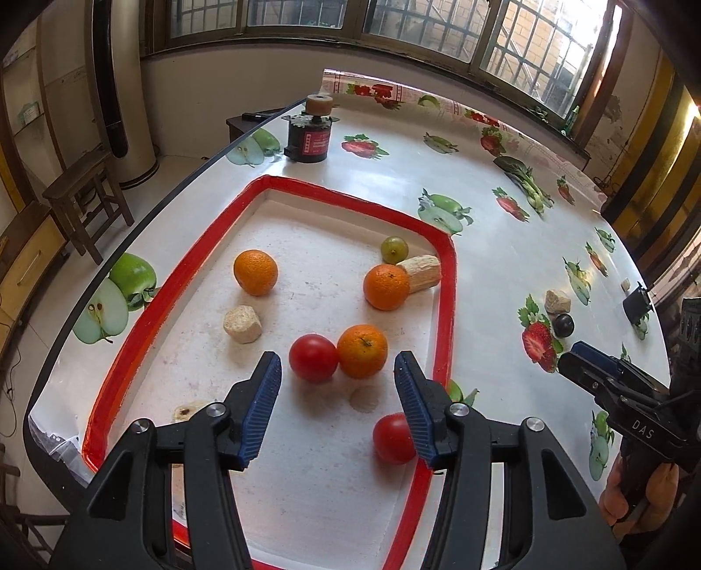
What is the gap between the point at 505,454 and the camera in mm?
61

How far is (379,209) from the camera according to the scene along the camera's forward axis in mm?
254

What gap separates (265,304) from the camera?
0.204 meters

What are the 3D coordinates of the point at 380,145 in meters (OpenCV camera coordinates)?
(0.074, -0.239, 0.406)

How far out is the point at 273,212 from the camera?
0.871 ft

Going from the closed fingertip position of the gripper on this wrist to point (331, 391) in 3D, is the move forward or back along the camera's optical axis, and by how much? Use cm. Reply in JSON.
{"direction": "forward", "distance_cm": 4.3}

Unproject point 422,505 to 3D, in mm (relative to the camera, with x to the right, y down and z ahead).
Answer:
(48, 123, 110)

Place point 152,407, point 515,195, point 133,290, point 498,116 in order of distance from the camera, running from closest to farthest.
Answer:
1. point 152,407
2. point 133,290
3. point 515,195
4. point 498,116

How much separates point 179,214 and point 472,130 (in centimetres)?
61.7

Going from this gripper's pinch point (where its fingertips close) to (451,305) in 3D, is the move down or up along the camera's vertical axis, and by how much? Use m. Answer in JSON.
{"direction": "up", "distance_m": 0.021}

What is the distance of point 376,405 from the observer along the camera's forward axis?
172 mm

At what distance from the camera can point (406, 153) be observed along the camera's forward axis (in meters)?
0.402

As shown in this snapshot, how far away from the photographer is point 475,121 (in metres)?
0.477

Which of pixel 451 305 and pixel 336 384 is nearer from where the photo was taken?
pixel 336 384

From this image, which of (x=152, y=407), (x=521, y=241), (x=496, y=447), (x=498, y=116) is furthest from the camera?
(x=498, y=116)

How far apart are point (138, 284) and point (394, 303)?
0.214 m

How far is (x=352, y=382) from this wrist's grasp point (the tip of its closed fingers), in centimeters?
5.9

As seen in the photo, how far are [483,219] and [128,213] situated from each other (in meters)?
1.618

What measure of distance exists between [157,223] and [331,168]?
0.229 meters

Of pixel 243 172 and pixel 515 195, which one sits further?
pixel 515 195

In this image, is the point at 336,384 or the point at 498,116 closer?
the point at 336,384

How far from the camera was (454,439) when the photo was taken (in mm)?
66

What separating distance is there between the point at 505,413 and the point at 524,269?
19.6 centimetres

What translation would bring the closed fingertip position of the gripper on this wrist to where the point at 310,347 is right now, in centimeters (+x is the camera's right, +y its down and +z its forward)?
(-1.5, 0.1, 2.8)

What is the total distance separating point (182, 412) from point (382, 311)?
164 mm

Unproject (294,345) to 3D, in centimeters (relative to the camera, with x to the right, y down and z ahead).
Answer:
(-2.6, 3.5, 16.3)

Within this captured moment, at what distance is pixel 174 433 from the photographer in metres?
0.067
